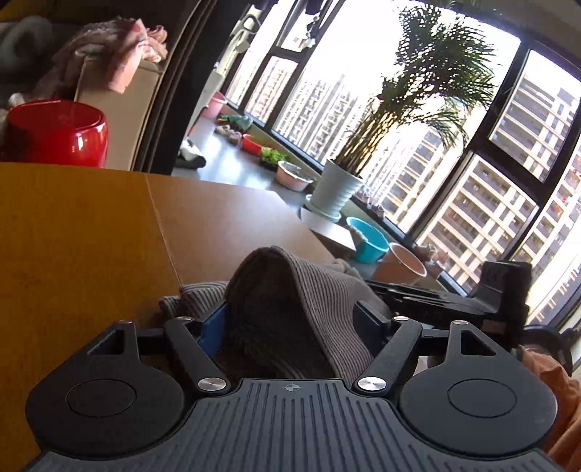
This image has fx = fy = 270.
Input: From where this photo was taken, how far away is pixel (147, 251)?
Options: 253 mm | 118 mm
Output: 253 mm
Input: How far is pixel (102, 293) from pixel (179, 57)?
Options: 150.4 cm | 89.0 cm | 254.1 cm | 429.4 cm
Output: 89.0 cm
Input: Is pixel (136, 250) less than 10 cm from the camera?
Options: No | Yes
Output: No
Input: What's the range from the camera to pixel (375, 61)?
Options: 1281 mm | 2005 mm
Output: 2005 mm
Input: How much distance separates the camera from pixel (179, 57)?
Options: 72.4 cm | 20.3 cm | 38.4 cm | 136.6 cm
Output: 72.4 cm
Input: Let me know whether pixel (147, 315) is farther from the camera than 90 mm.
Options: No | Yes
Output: Yes
